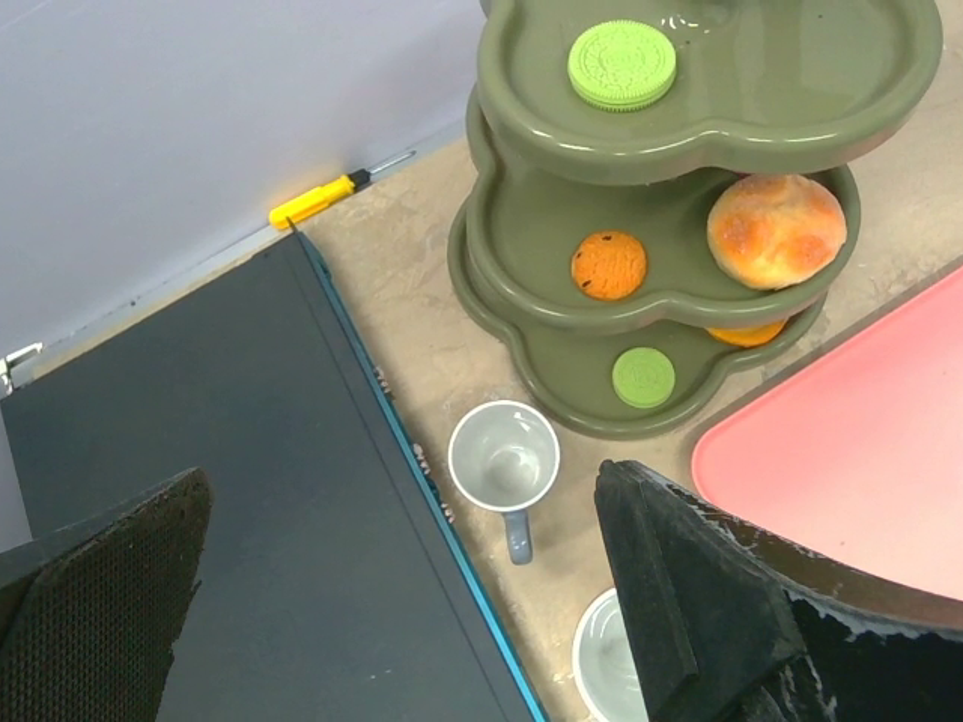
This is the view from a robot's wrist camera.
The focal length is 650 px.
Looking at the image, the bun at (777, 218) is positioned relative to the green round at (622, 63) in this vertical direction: down.
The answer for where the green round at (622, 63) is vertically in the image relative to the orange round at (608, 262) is up.
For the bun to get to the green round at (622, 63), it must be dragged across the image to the left.
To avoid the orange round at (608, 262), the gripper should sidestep left.
